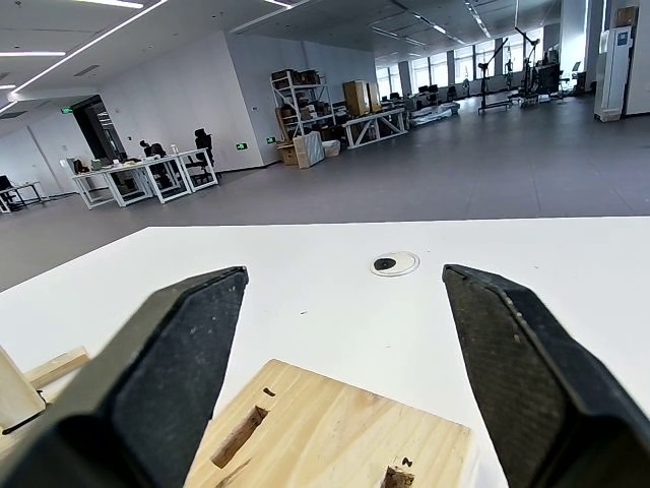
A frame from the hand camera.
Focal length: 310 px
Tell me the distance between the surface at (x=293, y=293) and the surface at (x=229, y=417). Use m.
I get 0.181 metres.

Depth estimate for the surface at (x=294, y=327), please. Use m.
Depth: 0.300 metres.

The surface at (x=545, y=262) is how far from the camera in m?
It's about 0.308 metres away.

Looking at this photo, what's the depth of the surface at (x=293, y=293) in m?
Close to 0.358 metres.

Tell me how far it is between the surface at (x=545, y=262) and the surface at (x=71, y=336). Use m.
Roughly 0.551 metres in a straight line.

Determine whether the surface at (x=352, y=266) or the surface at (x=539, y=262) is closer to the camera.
The surface at (x=539, y=262) is closer.

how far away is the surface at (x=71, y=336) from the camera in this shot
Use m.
I'd estimate 0.384 metres.

